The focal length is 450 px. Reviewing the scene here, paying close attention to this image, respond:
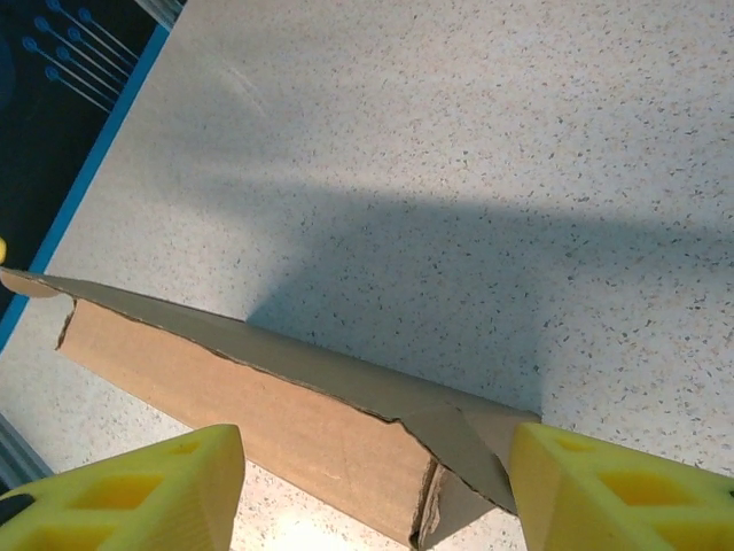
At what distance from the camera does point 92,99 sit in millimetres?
736

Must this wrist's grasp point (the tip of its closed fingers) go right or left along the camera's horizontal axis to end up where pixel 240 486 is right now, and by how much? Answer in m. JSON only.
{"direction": "left", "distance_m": 0.028}

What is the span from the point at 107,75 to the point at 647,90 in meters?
0.80

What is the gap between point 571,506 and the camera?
6.6 cm

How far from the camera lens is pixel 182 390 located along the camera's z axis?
23.8 cm

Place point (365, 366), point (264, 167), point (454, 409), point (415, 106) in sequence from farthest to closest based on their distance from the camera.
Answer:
point (264, 167)
point (415, 106)
point (365, 366)
point (454, 409)

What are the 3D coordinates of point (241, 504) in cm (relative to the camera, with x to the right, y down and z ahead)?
(-10.8, 19.0, 37.8)

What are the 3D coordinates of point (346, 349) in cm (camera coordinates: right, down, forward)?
(-1.8, 5.8, 37.9)

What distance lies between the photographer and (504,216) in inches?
13.85

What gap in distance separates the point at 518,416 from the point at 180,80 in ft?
2.19

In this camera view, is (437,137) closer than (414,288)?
No

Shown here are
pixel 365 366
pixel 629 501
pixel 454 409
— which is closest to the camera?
pixel 629 501

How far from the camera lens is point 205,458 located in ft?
0.25

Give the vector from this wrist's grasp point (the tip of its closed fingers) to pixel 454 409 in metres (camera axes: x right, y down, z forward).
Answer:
(0.028, 0.010, 0.062)

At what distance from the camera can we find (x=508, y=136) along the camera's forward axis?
0.37m

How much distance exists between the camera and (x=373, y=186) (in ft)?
1.39

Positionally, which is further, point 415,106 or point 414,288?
point 415,106

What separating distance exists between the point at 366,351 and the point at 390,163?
179mm

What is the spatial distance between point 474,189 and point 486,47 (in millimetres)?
151

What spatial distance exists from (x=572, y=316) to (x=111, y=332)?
0.30m

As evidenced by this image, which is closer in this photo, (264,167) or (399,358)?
(399,358)

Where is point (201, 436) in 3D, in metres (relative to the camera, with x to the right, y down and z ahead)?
(-0.031, 0.029, 0.083)

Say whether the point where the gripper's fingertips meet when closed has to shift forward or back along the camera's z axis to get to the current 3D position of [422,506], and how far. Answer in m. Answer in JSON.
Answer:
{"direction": "forward", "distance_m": 0.063}

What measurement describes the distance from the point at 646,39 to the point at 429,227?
0.22 m

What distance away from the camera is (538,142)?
35.8 centimetres

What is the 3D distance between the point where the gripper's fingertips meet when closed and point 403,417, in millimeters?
34

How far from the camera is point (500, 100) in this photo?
1.276 feet
